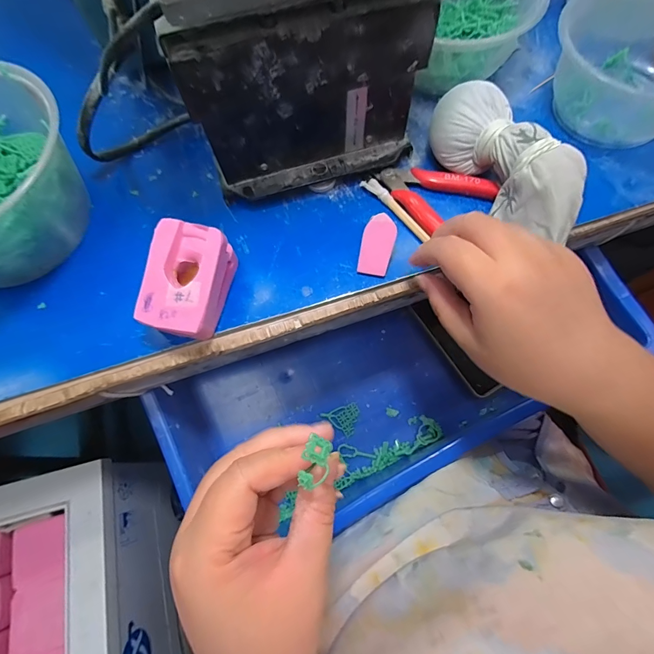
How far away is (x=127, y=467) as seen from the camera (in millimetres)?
423

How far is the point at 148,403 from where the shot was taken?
302 mm

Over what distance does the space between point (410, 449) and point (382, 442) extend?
0.094 feet

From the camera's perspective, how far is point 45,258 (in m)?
0.26

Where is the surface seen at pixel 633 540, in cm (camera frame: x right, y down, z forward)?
(14.6, 10.2, 17.1)

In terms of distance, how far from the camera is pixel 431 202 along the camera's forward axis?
287 mm

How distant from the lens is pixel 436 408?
1.259 feet

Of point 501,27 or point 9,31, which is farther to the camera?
point 9,31

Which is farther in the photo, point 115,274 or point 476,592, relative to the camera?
point 115,274

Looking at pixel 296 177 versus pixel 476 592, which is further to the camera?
pixel 296 177

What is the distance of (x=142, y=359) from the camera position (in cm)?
25.3

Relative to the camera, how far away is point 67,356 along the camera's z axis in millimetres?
252

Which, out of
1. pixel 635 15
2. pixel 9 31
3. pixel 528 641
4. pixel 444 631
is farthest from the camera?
pixel 9 31

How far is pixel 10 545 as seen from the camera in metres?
0.37

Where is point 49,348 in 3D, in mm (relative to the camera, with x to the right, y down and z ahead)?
(-198, 15, 255)

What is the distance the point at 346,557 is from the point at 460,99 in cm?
35.1

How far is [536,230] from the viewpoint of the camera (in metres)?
0.25

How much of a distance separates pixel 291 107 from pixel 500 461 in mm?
329

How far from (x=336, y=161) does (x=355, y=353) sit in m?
0.19

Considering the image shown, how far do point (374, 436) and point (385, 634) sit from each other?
191mm

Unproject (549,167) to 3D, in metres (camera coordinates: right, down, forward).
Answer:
(0.145, -0.104, 0.232)

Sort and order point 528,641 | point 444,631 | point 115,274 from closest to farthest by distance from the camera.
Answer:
point 528,641
point 444,631
point 115,274

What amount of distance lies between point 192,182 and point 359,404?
0.870 ft
